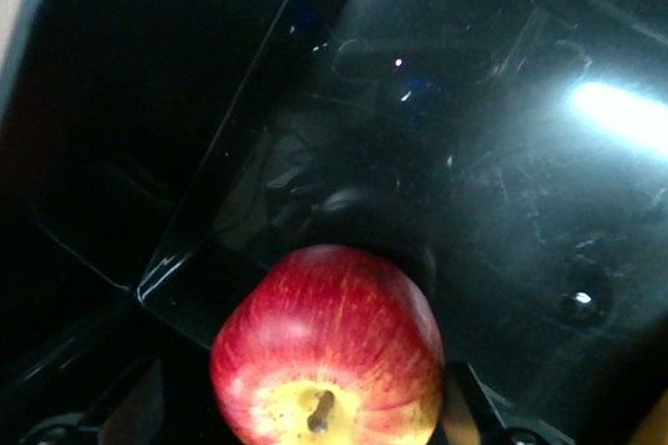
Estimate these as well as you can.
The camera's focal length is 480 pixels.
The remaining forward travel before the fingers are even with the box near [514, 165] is 1 cm.
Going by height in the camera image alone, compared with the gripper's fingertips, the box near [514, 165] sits higher.
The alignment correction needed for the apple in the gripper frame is 1 cm right and 2 cm up.
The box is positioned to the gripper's right.
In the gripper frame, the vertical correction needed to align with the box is 8 cm up.
